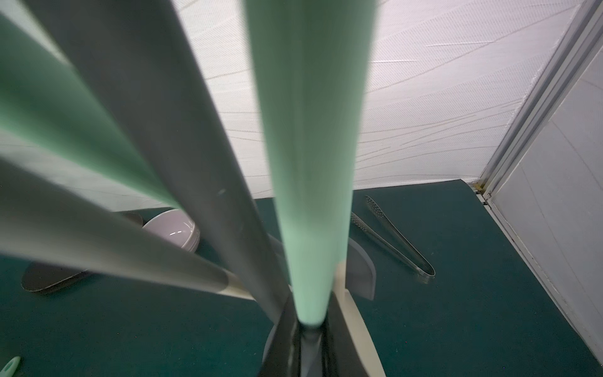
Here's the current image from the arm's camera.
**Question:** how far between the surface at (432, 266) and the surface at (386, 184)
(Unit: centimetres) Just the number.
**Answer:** 19.7

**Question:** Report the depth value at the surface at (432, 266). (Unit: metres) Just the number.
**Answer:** 0.375

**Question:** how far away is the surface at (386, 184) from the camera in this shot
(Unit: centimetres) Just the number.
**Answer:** 51.6

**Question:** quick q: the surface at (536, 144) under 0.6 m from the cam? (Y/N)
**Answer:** Y.

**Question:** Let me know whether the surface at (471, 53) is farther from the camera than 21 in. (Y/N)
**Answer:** N.

